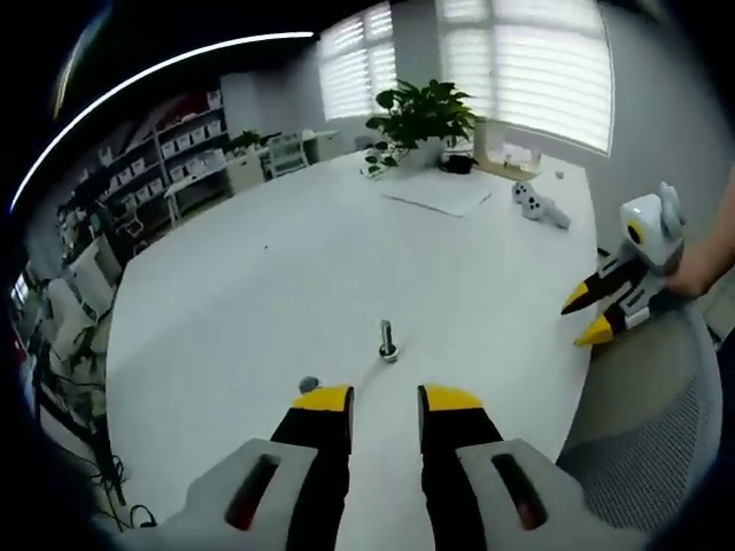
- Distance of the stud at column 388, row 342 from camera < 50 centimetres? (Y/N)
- Y.
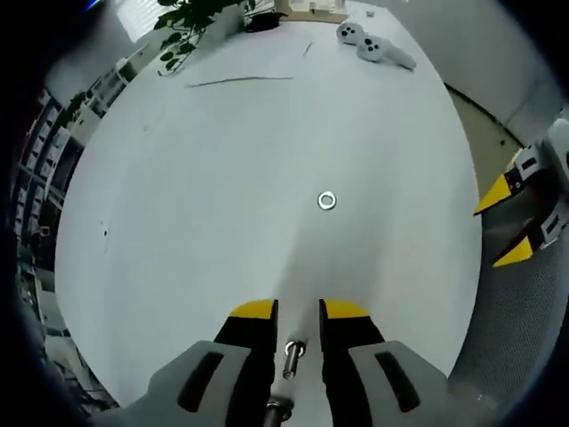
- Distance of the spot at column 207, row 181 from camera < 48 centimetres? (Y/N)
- Y.
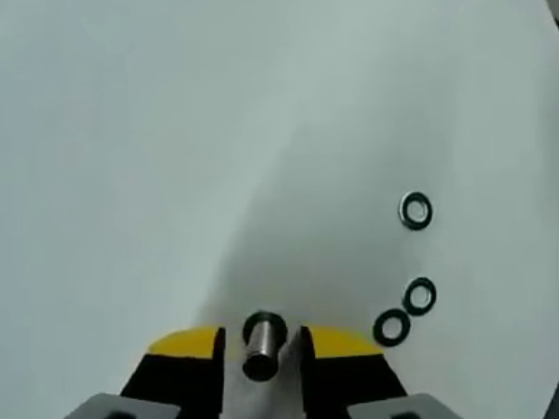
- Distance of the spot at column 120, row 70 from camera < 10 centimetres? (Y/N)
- N.
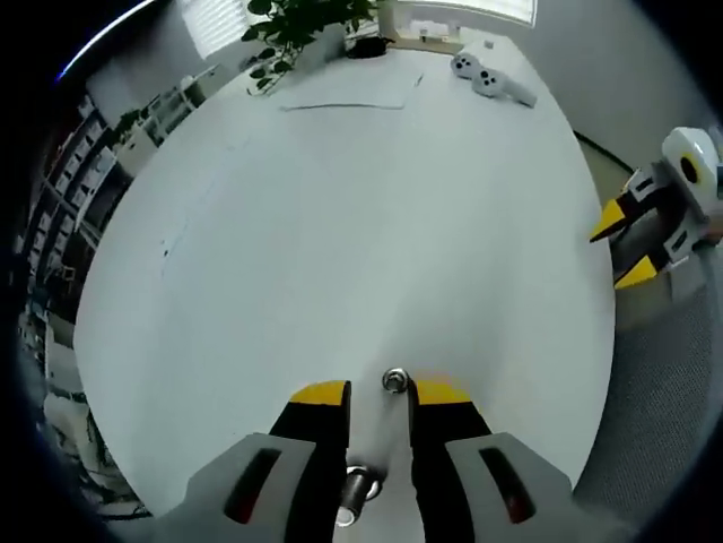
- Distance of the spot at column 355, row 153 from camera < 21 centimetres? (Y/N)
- N.
